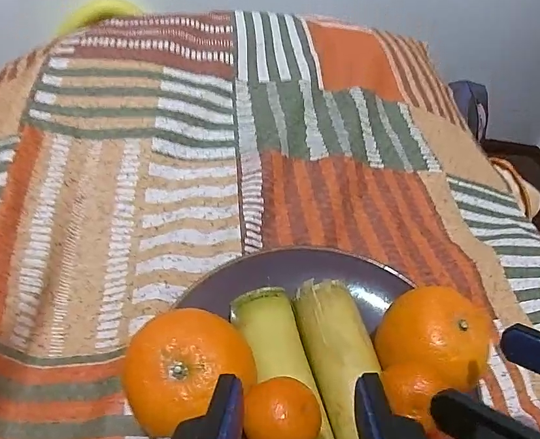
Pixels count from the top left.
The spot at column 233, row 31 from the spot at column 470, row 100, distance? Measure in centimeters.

112.0 cm

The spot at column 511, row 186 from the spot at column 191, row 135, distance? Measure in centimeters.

39.7 cm

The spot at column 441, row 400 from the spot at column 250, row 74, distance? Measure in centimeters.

40.0 cm

